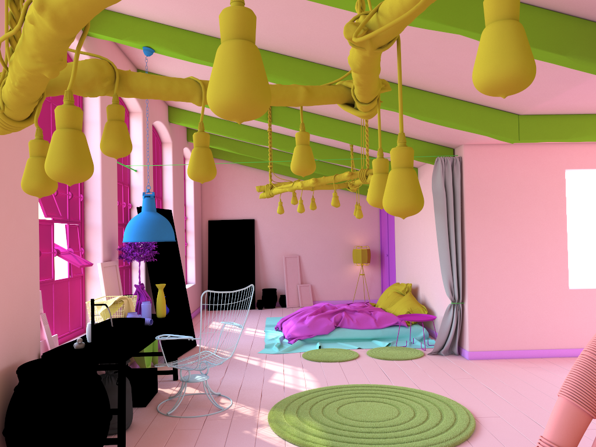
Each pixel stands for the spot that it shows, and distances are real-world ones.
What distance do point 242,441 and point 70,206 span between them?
9.67 ft

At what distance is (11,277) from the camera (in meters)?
3.77

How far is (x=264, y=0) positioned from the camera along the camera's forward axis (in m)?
4.19

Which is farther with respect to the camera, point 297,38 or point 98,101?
point 98,101

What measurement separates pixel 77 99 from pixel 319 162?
6221mm

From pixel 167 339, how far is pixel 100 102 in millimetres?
2782

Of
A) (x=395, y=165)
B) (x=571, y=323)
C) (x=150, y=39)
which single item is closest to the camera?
(x=395, y=165)

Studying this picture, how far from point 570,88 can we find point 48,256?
16.2ft

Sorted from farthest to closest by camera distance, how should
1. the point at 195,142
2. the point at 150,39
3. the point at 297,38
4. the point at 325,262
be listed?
the point at 325,262
the point at 150,39
the point at 297,38
the point at 195,142

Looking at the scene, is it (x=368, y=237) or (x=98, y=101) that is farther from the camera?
(x=368, y=237)

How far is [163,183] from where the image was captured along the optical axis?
956 centimetres

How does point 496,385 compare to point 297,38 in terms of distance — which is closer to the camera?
point 297,38

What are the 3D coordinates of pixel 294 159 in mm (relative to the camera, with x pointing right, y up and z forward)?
(-15, 275, 2022)

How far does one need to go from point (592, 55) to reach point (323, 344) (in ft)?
19.4

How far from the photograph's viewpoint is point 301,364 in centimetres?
697

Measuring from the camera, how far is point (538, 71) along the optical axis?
425 centimetres

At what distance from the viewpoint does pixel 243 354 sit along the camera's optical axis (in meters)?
7.66

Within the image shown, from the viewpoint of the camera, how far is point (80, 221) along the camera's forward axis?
5610mm

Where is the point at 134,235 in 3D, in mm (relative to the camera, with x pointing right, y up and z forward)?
(-1596, -58, 5046)

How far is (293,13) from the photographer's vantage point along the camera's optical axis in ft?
14.0

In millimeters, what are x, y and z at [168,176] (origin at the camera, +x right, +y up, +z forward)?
(-2399, 978, 9561)

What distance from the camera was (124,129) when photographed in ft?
5.55

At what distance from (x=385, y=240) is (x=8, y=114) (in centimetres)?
1134
